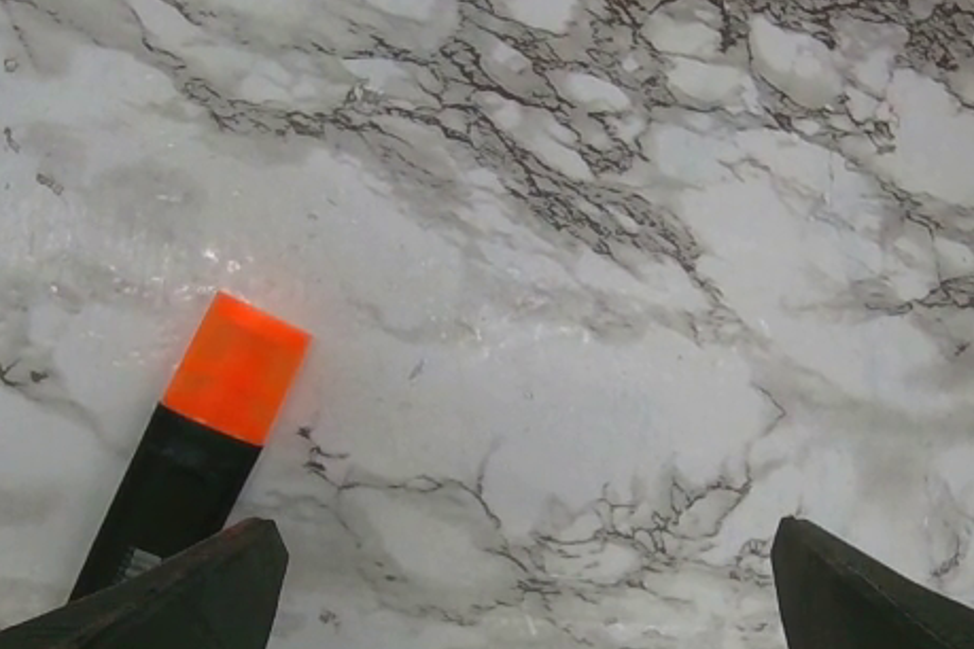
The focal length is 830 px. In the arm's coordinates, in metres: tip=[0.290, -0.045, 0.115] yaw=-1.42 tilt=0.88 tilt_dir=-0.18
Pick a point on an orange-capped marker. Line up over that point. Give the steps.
Orange-capped marker: at (211, 423)
Spot straight below the gripper: (413, 479)
Error right in the picture ≈ -0.055 m
Error up in the picture ≈ 0.018 m
Picture right, in the arm's axes = (cos(yaw), sin(yaw)) = (cos(-1.42), sin(-1.42)) = (0.150, -0.989)
Picture up, in the arm's axes = (-sin(yaw), cos(yaw)) = (0.989, 0.150)
Move = error right × picture right + error up × picture up = -0.055 × (0.150, -0.989) + 0.018 × (0.989, 0.150) = (0.010, 0.057) m
New position = tip + move = (0.290, -0.045) + (0.010, 0.057) = (0.300, 0.012) m
Distance to move = √(0.010² + 0.057²) = 0.058 m
Lined up already (within 0.02 m)? 0.058 ≥ 0.02, so no
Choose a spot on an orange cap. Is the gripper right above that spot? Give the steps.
Orange cap: at (230, 384)
Spot straight below the gripper: (413, 479)
Error right in the picture ≈ -0.049 m
Error up in the picture ≈ 0.028 m
Picture right, in the arm's axes = (cos(yaw), sin(yaw)) = (cos(-1.42), sin(-1.42)) = (0.150, -0.989)
Picture up, in the arm's axes = (-sin(yaw), cos(yaw)) = (0.989, 0.150)
Move = error right × picture right + error up × picture up = -0.049 × (0.150, -0.989) + 0.028 × (0.989, 0.150) = (0.020, 0.053) m
New position = tip + move = (0.290, -0.045) + (0.020, 0.053) = (0.310, 0.008) m
Distance to move = √(0.020² + 0.053²) = 0.057 m
Lined up (within 0.02 m)? 0.057 ≥ 0.02, so no
